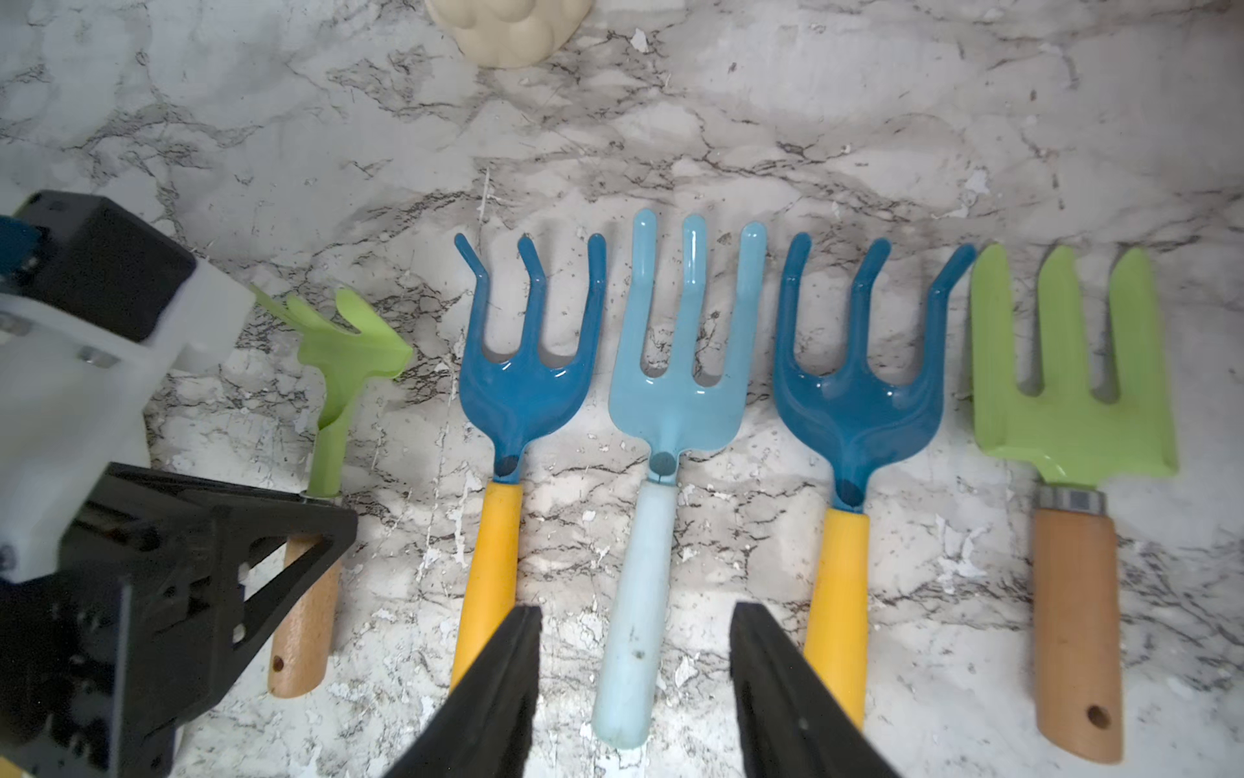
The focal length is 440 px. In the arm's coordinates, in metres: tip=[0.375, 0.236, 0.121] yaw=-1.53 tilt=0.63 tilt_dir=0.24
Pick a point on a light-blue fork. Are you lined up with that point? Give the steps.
Light-blue fork: at (671, 412)
Spot straight below the gripper: (657, 548)
Gap right in the picture ≈ 0.006 m
Gap up in the picture ≈ 0.056 m
Picture right, in the arm's axes = (cos(yaw), sin(yaw)) = (cos(-1.53), sin(-1.53)) = (0.041, -0.999)
Picture up, in the arm's axes = (-sin(yaw), cos(yaw)) = (0.999, 0.041)
Move = gap right * picture right + gap up * picture up = 0.006 * (0.041, -0.999) + 0.056 * (0.999, 0.041) = (0.056, -0.004) m
Goal = tip + move = (0.375, 0.236) + (0.056, -0.004) = (0.431, 0.232) m
Length of the move = sqrt(0.056^2 + (-0.004)^2) = 0.056 m
Lined up (within 0.02 m)? 0.056 >= 0.02, so no
